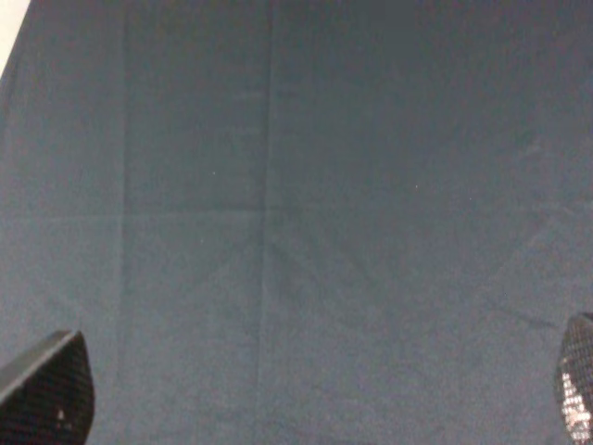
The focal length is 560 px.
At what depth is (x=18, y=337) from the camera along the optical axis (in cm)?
35.8

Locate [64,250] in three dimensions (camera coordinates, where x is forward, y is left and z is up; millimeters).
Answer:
(388, 163, -17)

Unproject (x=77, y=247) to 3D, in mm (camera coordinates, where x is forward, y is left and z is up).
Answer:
(390, 155, -15)

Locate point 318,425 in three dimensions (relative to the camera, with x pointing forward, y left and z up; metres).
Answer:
(0.332, -0.010, -0.117)

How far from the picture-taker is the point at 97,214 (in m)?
0.403

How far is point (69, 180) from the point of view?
417 mm

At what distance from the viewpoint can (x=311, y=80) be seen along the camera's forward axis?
46.4 centimetres

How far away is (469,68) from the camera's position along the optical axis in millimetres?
467

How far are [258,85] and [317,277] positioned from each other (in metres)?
0.178

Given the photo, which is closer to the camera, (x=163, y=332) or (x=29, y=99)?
(x=163, y=332)

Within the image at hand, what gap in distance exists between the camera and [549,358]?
34.9 centimetres

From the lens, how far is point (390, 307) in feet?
1.202

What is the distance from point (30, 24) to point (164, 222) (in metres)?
0.245

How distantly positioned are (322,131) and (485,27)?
0.592 feet

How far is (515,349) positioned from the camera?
35.2 centimetres

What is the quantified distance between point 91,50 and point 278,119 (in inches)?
6.97

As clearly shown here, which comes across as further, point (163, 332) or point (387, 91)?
point (387, 91)

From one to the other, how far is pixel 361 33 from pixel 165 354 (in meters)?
0.313

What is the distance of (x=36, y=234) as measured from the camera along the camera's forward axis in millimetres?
395

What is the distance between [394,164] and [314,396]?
18.0cm

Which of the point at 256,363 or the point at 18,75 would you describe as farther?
the point at 18,75
